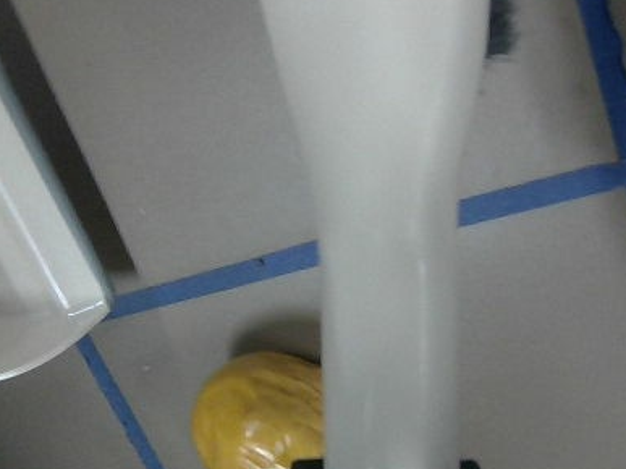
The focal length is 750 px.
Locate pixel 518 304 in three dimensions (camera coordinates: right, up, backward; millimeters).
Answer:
(73, -25, -263)

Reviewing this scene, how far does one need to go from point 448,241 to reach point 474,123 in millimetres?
131

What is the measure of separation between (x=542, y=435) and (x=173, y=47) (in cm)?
19.8

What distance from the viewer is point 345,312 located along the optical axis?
120mm

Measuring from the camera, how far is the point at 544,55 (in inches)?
8.83

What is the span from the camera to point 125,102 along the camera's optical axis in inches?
10.76

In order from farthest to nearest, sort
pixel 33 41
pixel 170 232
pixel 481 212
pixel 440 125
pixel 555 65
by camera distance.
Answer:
pixel 170 232, pixel 33 41, pixel 481 212, pixel 555 65, pixel 440 125

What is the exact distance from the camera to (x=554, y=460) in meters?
0.29

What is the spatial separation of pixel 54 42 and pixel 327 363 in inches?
7.71

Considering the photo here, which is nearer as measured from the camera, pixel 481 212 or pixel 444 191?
pixel 444 191

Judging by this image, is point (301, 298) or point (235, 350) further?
point (235, 350)

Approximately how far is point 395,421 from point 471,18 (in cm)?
6.3

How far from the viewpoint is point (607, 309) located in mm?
254

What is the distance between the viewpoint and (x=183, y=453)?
1.137ft

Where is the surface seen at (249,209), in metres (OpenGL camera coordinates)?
(-0.023, 0.009, -0.279)

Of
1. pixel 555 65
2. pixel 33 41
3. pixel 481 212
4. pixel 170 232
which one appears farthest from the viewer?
pixel 170 232

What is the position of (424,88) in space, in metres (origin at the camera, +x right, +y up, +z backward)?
(0.016, 0.021, -0.108)

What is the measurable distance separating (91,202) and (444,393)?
212mm

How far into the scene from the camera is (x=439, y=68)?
10.8 centimetres

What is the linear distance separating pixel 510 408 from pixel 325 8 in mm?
214

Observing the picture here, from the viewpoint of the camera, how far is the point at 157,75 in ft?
0.87

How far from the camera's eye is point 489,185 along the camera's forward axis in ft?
0.81

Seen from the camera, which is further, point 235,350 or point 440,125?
point 235,350
